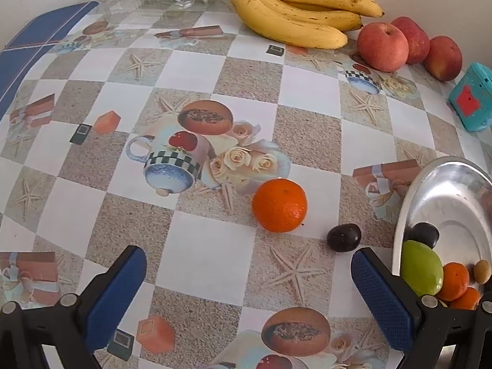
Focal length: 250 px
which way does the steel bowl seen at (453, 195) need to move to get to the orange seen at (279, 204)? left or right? left
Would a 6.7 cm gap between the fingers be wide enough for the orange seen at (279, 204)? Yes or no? yes
